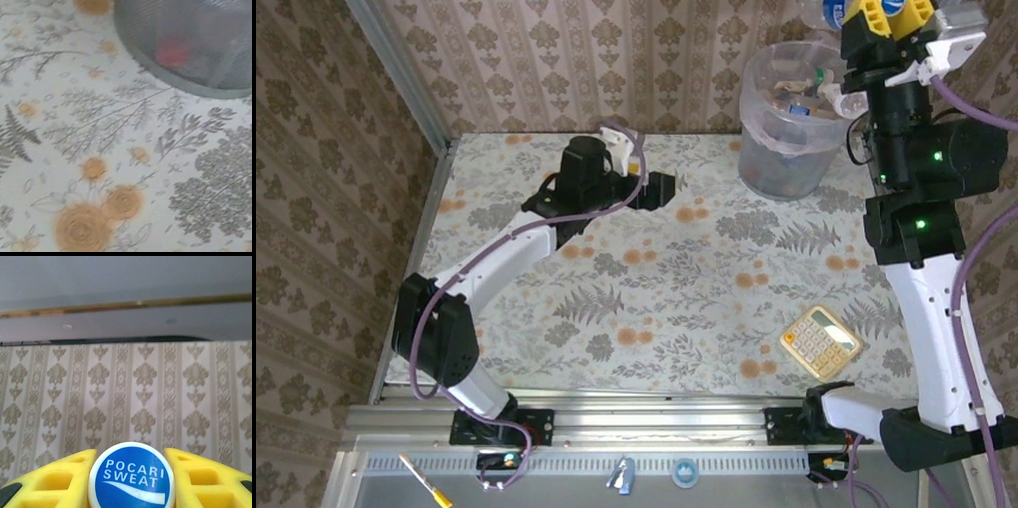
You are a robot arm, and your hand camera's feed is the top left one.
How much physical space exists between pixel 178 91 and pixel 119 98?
0.215 feet

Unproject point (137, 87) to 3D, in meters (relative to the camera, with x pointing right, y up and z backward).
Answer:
(0.012, 0.040, -0.461)

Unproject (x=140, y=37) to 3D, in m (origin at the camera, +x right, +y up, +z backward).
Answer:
(0.015, 0.090, -0.456)

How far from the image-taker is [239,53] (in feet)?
1.366

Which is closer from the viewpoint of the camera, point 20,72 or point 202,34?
point 202,34

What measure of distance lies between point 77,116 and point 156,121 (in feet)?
0.248

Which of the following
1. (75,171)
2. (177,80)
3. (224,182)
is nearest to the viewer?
(75,171)

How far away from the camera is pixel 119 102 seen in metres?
0.445

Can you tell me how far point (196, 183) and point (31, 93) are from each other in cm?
17.3

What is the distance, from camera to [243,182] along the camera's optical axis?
1.390 ft

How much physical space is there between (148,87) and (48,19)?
0.430 feet

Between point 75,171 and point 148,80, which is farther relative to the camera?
point 148,80

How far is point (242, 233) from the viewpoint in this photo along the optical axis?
0.392 metres

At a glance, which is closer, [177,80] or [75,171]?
[75,171]

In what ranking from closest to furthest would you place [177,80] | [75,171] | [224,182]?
[75,171] → [224,182] → [177,80]

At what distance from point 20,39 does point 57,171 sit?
15.1 cm

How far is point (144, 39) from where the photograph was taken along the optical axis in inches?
17.81

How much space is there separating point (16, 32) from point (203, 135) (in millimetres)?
215

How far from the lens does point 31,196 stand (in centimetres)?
37.2

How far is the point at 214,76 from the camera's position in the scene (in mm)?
447

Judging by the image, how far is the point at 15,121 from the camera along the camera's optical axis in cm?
40.7

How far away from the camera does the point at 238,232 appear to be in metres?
0.392

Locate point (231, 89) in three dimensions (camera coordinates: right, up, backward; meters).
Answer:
(0.112, 0.039, -0.467)
